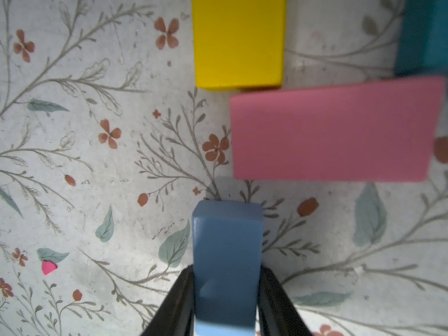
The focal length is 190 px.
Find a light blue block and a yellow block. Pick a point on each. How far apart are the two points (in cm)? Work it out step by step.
Light blue block: at (226, 224), depth ≈ 8.0 cm
Yellow block: at (238, 27), depth ≈ 6.1 cm
Difference in the image plane ≈ 6.3 cm
Depth difference = 8.0 - 6.1 = 1.9 cm
Total distance = √(difference in the image plane² + depth difference²) = √(6.3² + 1.9²) = 6.6 cm
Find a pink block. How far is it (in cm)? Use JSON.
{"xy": [356, 132], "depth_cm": 6.0}
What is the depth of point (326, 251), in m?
0.086
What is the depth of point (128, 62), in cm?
8.8
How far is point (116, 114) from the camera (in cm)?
9.6
